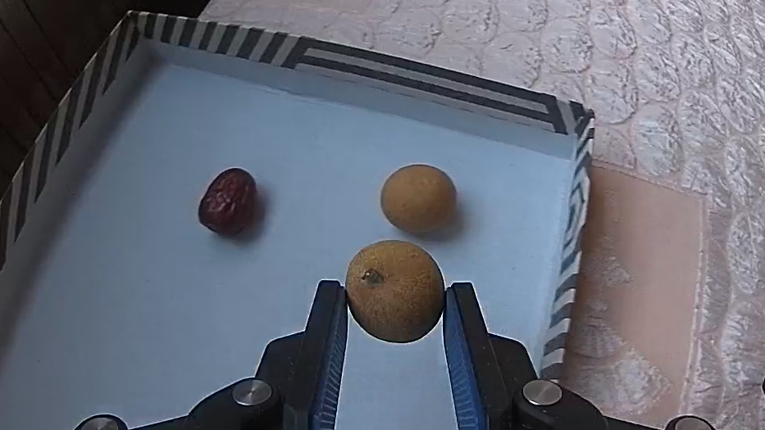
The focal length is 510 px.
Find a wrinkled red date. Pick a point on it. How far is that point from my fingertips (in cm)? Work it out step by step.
Where the fingertips would meet: pixel (390, 311), depth ~ 13.1 cm
Wrinkled red date: pixel (227, 208), depth ~ 18.9 cm
Forward = object depth - fingertip depth = 18.9 - 13.1 = 5.8 cm
Right of the fingertips ~ -6.3 cm
Down from the fingertips ~ -2.4 cm
Straight-line distance = sqrt(forward**2 + right**2 + down**2) = sqrt(5.8**2 + (-6.3)**2 + (-2.4)**2) = 8.9 cm
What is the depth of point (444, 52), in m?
0.252
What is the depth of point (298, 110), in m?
0.232
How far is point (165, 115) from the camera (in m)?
0.231
